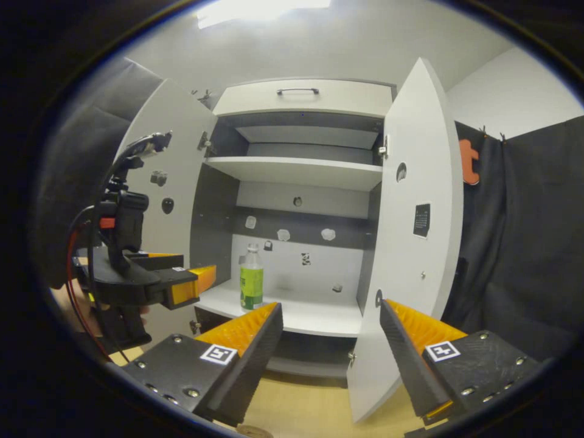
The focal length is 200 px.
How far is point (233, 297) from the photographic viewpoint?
1.983 ft

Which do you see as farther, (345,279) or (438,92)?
(345,279)

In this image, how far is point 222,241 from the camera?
695 mm

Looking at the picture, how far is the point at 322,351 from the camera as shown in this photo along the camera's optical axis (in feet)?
1.961

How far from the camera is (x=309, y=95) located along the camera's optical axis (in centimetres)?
44.8

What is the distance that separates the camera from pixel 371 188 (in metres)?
0.592

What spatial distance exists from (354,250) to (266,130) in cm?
58.4

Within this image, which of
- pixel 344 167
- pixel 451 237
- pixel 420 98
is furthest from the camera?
pixel 344 167

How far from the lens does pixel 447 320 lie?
2.187 ft

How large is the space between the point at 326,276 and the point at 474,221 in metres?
0.791

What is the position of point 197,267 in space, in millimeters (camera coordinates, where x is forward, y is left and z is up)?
(542, 301, -164)

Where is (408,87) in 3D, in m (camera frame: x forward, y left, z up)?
(0.227, -0.190, 0.274)

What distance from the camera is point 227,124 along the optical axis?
0.561 metres

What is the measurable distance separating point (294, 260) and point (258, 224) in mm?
209

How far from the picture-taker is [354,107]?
1.388ft

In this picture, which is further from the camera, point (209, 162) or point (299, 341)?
point (299, 341)

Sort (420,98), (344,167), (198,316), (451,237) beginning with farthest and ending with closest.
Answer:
1. (198,316)
2. (344,167)
3. (420,98)
4. (451,237)

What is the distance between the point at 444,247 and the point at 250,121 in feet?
2.068

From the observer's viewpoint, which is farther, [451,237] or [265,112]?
[265,112]

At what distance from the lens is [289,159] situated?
1.508ft

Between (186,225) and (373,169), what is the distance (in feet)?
1.639

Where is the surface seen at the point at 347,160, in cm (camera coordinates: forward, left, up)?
(70.1, -20.5, 25.7)

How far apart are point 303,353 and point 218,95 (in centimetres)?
156.8
